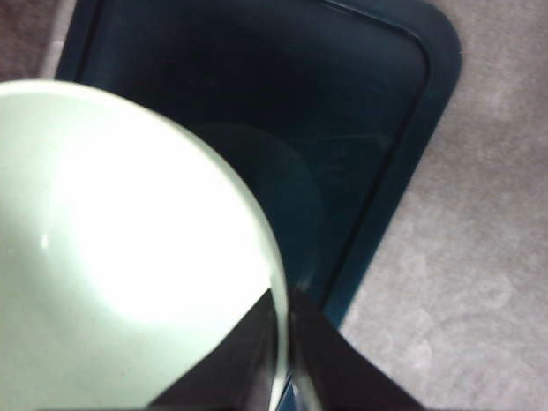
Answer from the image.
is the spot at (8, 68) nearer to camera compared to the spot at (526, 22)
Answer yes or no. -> No
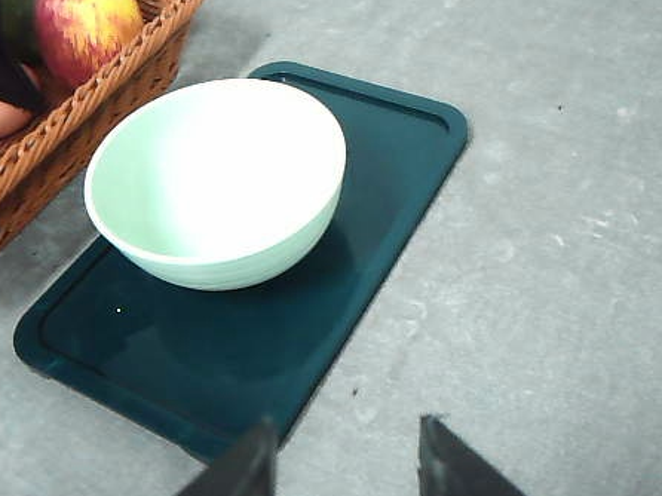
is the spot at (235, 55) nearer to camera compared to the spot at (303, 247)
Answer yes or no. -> No
